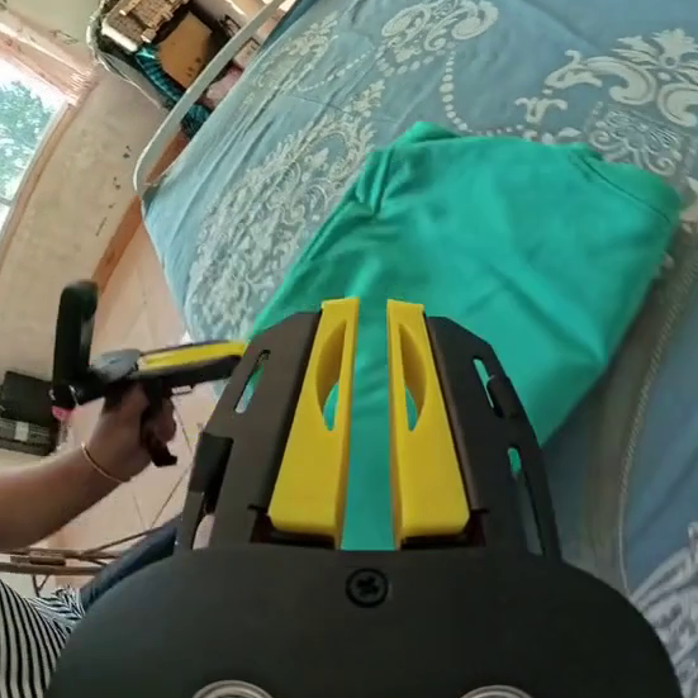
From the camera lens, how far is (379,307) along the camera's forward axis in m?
0.346

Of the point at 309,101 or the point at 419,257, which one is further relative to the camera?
the point at 309,101

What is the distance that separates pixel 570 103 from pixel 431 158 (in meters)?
0.196

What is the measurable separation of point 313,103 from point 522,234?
57.3 cm

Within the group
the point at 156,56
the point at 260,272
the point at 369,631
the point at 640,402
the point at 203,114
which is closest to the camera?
the point at 369,631

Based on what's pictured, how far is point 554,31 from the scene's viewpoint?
326mm

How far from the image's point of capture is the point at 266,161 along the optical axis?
64.6cm

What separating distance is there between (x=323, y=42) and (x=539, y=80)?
636mm

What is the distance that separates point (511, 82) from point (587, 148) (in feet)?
0.709

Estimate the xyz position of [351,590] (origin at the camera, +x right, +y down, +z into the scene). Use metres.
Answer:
(0.000, 0.038, 0.049)

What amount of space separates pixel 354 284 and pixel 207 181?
2.120 ft

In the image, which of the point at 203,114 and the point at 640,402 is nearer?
the point at 640,402

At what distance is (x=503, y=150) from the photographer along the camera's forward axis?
29.4cm

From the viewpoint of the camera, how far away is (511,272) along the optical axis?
0.925ft

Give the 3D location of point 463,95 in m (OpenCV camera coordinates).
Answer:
(0.158, -0.354, 0.403)

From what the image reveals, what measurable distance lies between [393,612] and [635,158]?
423 mm

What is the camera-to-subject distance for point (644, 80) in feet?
0.809

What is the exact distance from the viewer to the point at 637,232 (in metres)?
0.212

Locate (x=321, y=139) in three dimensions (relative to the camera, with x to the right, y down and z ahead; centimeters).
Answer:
(-5.4, -36.8, 56.2)

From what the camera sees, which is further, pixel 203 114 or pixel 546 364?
pixel 203 114

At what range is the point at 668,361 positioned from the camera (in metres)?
0.216

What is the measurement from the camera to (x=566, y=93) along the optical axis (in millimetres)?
310

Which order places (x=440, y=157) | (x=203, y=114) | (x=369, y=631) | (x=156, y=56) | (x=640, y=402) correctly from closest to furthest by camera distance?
(x=369, y=631)
(x=640, y=402)
(x=440, y=157)
(x=156, y=56)
(x=203, y=114)
